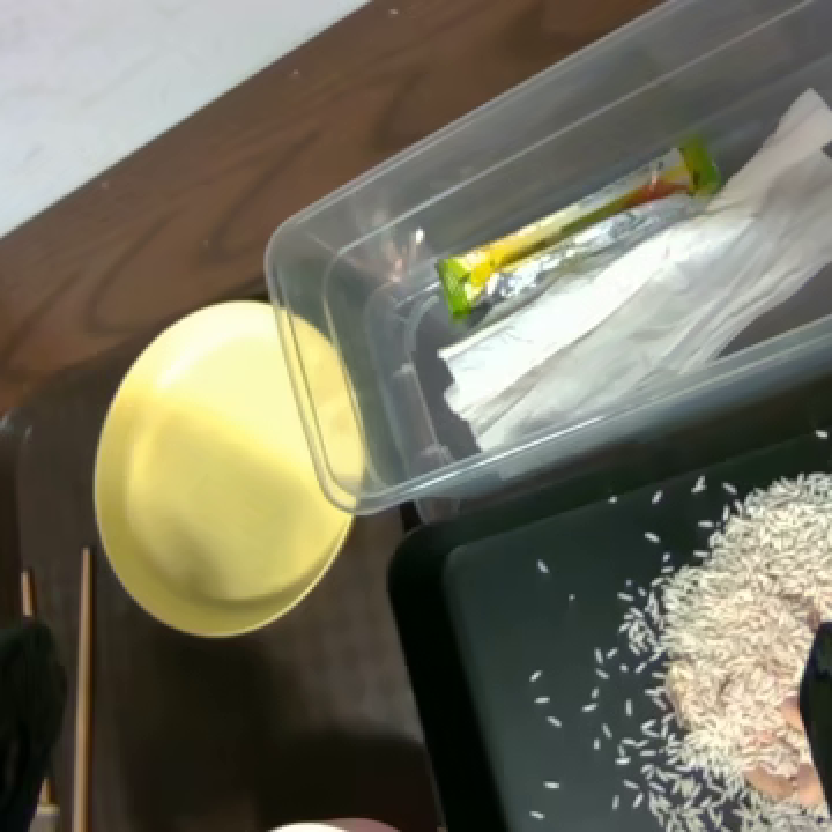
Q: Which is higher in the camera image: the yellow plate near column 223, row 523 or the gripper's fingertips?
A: the yellow plate near column 223, row 523
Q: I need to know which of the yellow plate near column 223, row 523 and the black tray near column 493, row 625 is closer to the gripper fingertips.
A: black tray
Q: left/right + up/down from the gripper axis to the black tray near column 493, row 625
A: right by 3.2 cm, down by 16.8 cm
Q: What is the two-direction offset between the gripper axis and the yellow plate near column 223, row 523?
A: left by 11.7 cm, down by 16.5 cm
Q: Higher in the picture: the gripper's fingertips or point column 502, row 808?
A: the gripper's fingertips
